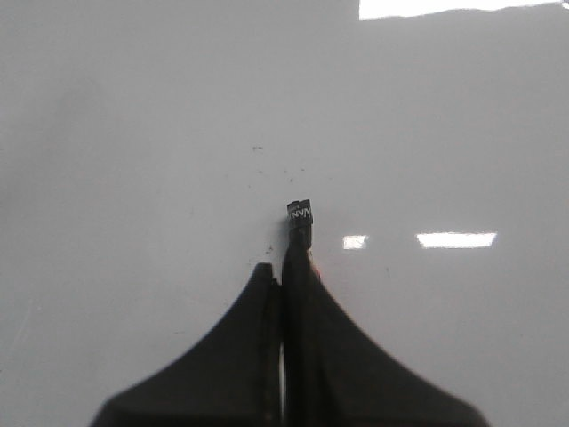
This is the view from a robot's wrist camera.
How far from the surface at (445, 367) is the surface at (269, 121) in millimetres? A rough figure will do.
Roughly 256 mm

How far from the surface at (480, 96) is the surface at (489, 410) in millimetres? A rough figure will do.
Roughly 261 mm

How far from the surface at (313, 219) is the surface at (520, 210) in millimetres? A rough figure will do.
Roughly 175 mm

